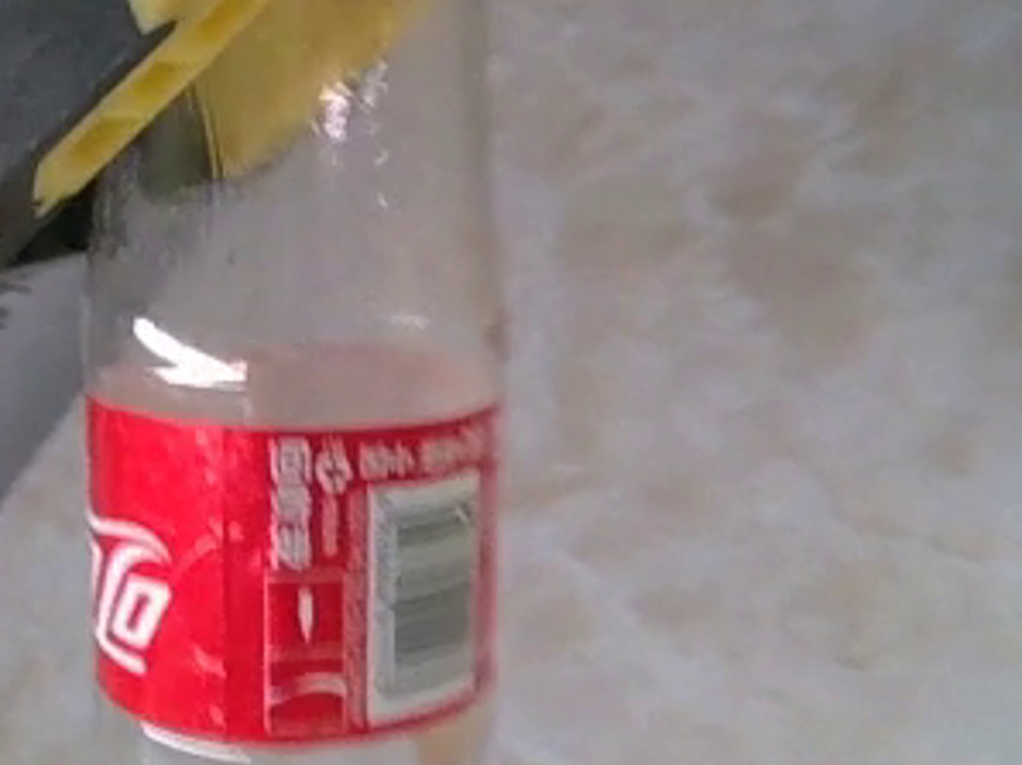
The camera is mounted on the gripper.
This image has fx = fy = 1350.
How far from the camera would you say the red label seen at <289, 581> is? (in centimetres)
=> Depth: 18.5 centimetres.
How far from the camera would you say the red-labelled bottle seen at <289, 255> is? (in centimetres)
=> Depth: 18.6 centimetres.
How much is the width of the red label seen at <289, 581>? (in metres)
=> That'd be about 0.058 metres.
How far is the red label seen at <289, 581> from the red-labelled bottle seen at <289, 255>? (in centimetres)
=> It comes to 4.5 centimetres.
